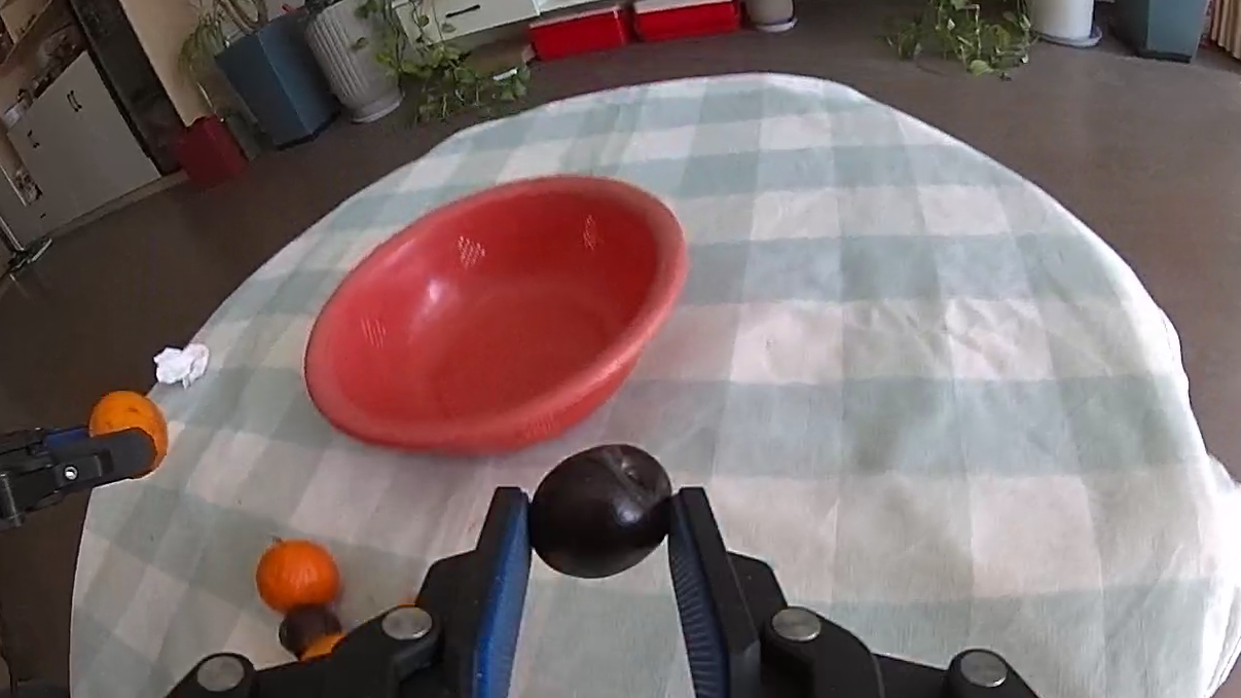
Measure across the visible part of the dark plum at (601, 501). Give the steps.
Physical span ≈ 2.6 cm
Endpoints: (601, 445), (601, 578)
Apparent span = 578 − 445 = 133 px
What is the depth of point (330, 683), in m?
0.066
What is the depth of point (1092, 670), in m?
0.145
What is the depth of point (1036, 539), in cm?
18.8
